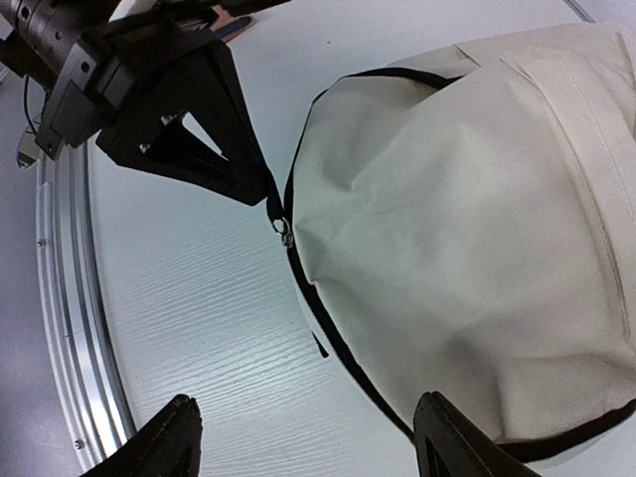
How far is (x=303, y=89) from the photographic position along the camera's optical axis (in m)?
0.334

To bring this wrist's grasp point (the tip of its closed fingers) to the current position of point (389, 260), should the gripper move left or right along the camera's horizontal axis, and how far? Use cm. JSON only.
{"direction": "right", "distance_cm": 3.8}

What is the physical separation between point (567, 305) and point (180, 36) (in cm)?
22.3

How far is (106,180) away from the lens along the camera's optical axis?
1.161 ft

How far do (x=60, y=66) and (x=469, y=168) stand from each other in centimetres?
20.2

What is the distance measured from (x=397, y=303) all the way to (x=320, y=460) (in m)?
0.174

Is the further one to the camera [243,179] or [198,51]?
[243,179]

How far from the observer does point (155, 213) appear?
0.330 metres

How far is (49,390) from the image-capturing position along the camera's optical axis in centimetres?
29.2

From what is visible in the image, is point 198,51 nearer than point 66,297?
Yes

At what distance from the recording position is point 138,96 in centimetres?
11.5

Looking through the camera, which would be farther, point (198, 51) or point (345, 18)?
point (345, 18)

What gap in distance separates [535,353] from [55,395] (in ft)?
1.482

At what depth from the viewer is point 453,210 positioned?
16.6cm

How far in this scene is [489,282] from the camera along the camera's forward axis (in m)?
0.160

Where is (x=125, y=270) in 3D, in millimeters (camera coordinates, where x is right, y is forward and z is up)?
(-193, 321, -33)

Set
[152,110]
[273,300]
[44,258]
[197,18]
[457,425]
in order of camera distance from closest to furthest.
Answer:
[457,425] → [152,110] → [197,18] → [273,300] → [44,258]

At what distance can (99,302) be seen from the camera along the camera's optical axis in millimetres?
315

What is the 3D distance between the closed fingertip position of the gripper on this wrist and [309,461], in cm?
20.8

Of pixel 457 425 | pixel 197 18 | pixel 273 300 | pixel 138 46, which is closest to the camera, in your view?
pixel 457 425

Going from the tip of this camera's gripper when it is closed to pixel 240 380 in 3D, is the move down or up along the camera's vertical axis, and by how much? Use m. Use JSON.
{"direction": "down", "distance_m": 0.071}

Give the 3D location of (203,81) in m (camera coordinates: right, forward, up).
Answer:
(-0.044, 0.125, 0.064)

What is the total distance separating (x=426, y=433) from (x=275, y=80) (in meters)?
0.354

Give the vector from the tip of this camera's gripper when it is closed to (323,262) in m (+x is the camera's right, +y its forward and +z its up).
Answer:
(0.004, 0.079, 0.039)

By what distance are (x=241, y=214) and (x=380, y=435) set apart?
230 millimetres

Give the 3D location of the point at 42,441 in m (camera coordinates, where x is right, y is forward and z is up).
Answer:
(-0.332, 0.280, -0.250)

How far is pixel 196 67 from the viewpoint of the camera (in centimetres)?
12.1
